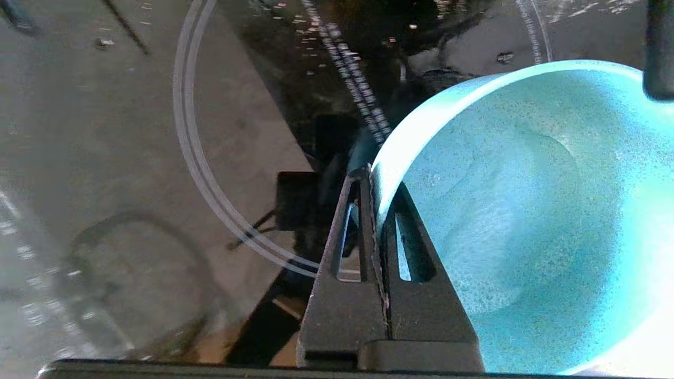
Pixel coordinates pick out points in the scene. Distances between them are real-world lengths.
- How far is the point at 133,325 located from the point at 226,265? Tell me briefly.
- 67 millimetres or so.
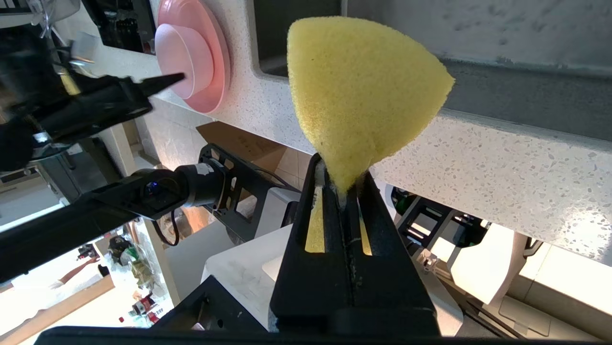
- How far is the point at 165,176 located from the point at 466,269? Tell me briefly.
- 1032 millimetres or so.
